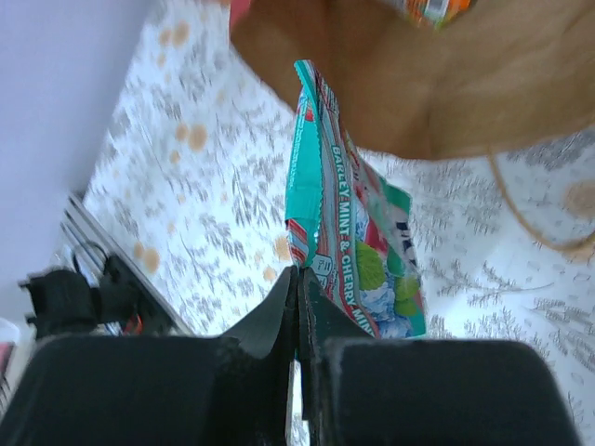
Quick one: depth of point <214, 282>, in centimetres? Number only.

48.4

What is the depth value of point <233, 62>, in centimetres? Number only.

48.9

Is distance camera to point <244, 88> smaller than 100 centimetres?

yes

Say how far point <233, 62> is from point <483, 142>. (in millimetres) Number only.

343

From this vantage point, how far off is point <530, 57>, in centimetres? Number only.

29.2

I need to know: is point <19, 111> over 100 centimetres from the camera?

no

